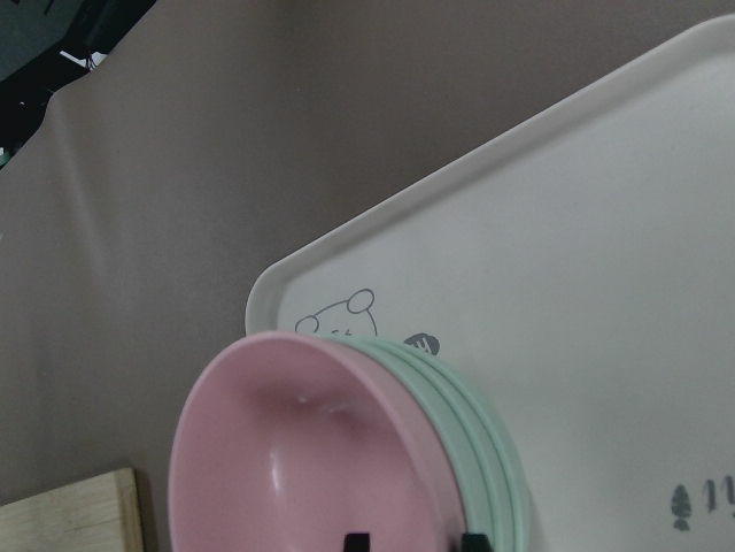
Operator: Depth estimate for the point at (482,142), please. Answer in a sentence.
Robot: From the lens, the point at (482,142) is about 27.6 cm away.
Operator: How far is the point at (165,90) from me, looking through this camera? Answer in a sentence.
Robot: Measured from the camera, the point at (165,90) is 43.1 cm away.
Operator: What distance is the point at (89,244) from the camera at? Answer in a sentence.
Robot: From the lens, the point at (89,244) is about 46.8 cm away.
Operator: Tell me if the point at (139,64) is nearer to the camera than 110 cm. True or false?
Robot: true
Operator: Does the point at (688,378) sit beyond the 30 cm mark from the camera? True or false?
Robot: false
